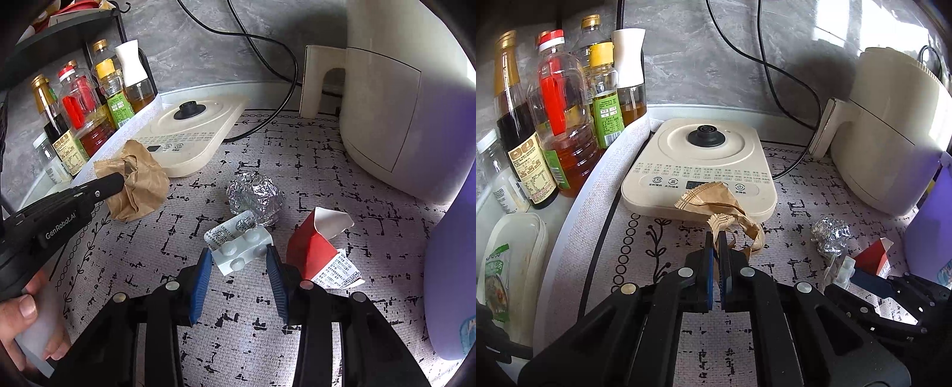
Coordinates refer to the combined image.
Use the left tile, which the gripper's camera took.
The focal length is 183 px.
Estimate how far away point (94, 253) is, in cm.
15.5
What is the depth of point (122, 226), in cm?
17.4
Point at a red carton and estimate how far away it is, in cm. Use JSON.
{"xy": [315, 250], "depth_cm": 9.7}
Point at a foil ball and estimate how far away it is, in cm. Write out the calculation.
Location: (254, 196)
Edges: (228, 186), (282, 208)
Span in pixels = √((282 − 228)² + (208 − 186)²) = 58 px
Actual span ≈ 4.5 cm
Distance from the camera = focal length × actual span ÷ span in pixels = 183 × 4.5 ÷ 58 = 14.2 cm
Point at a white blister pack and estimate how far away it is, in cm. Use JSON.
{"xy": [243, 247], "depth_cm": 11.8}
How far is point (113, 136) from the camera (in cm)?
26.0
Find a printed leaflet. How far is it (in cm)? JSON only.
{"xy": [339, 271], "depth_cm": 9.9}
